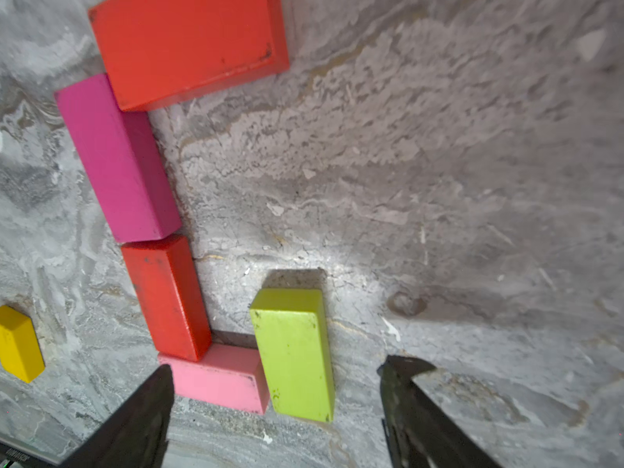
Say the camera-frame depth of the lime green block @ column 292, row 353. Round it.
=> About 11 cm
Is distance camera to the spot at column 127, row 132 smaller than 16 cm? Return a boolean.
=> True
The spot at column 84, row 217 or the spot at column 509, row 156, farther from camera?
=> The spot at column 84, row 217
